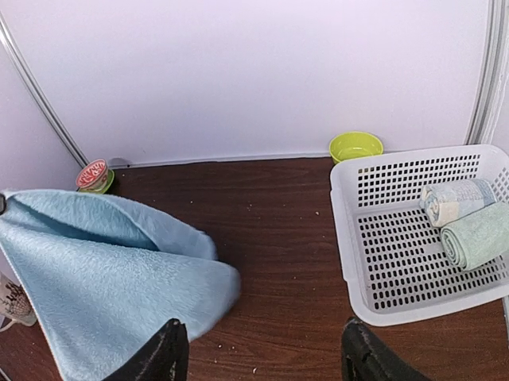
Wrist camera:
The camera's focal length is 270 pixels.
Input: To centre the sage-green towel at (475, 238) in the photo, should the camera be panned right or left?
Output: Right
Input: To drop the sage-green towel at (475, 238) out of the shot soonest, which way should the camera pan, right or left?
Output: Left
